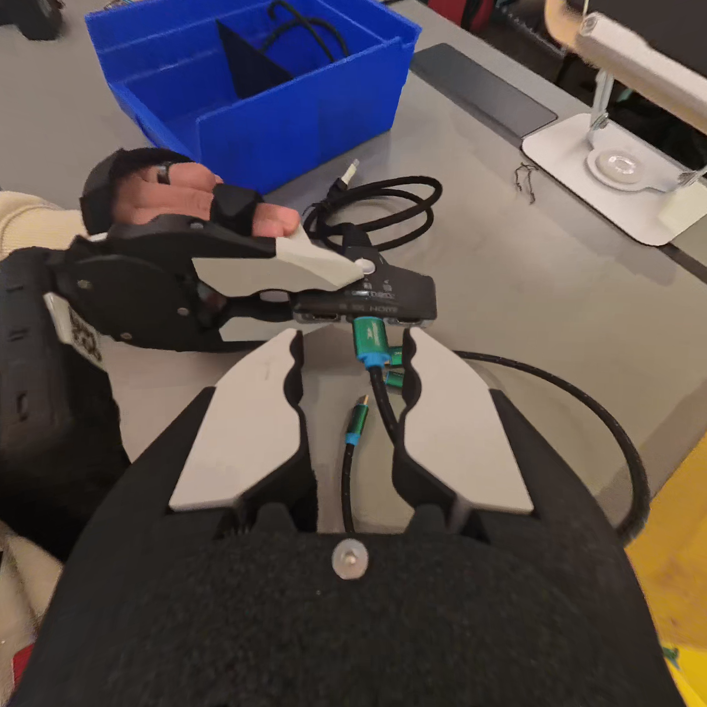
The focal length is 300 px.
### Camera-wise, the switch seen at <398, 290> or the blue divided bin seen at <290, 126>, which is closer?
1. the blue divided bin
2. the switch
2.

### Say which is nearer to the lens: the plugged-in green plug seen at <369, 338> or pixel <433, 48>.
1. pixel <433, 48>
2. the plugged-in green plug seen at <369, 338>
2.

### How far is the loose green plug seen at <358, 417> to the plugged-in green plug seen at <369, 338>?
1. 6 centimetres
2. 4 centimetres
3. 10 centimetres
3.

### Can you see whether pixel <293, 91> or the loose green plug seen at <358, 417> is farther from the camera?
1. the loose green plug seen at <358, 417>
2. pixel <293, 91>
2.

